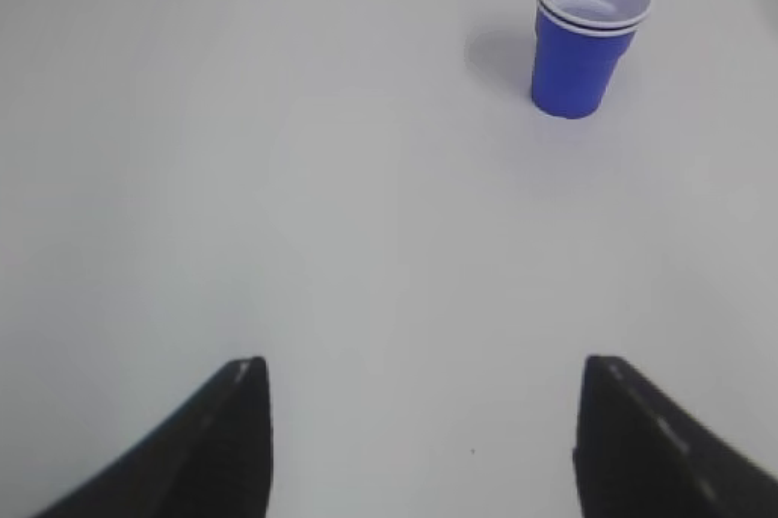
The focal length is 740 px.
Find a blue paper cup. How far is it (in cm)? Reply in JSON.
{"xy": [588, 35], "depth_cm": 44.8}
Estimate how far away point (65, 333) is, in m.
0.397
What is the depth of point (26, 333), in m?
0.396
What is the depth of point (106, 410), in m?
0.372
